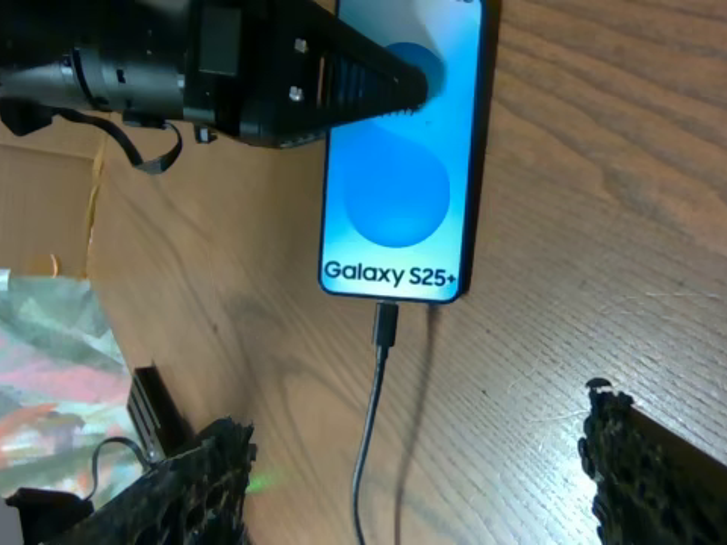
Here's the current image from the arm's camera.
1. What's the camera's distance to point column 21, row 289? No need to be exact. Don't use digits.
Eighty-five centimetres.
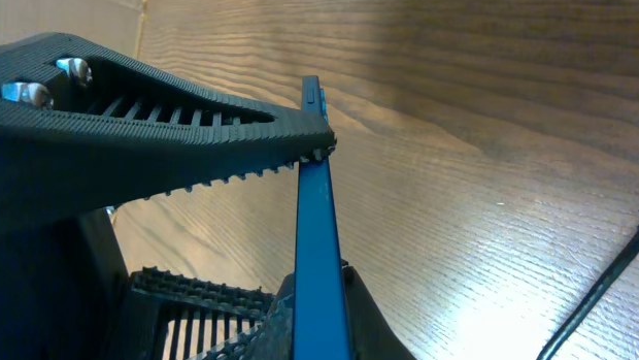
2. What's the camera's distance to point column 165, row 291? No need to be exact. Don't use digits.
Thirteen centimetres.
